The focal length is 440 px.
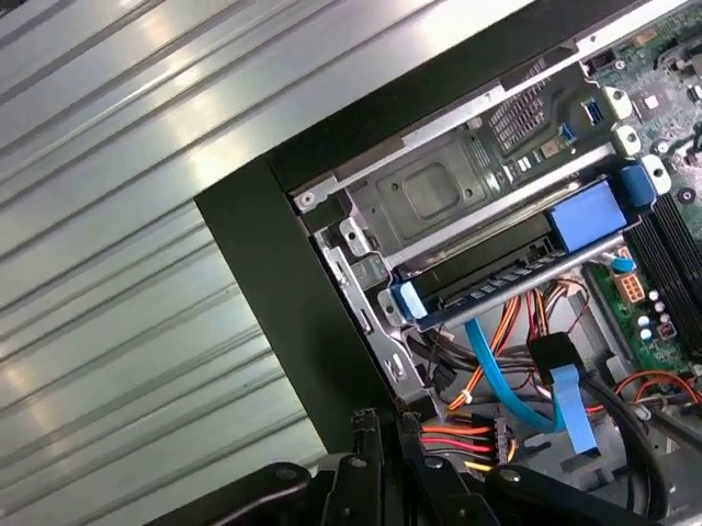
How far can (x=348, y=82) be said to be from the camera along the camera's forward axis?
1.108 ft

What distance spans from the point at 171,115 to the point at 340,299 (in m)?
0.261

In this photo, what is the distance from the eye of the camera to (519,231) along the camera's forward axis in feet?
0.617

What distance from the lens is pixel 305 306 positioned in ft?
0.582

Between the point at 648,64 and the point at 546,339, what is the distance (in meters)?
0.272

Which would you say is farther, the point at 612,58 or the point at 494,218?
the point at 612,58

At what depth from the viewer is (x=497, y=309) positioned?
0.319m

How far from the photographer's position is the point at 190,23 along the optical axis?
34.3 centimetres

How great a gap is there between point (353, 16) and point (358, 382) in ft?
0.947

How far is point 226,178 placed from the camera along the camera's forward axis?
0.577ft

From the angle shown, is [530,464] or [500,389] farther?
[530,464]

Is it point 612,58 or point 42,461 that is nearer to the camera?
point 612,58

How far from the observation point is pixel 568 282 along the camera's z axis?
31.2cm

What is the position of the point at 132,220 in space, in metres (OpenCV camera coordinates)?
(-0.182, -0.040, 0.358)

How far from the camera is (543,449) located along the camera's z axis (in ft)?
0.938

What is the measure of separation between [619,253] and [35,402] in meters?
0.488

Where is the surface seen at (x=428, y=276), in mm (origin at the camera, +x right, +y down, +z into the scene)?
(34, 4, 192)
